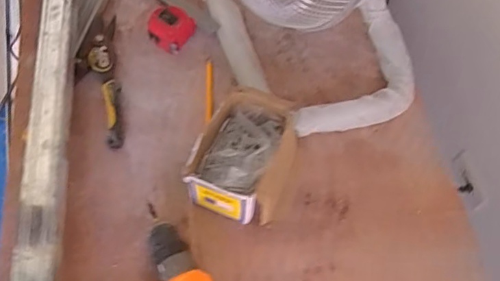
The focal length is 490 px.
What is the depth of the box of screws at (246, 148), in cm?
63.2
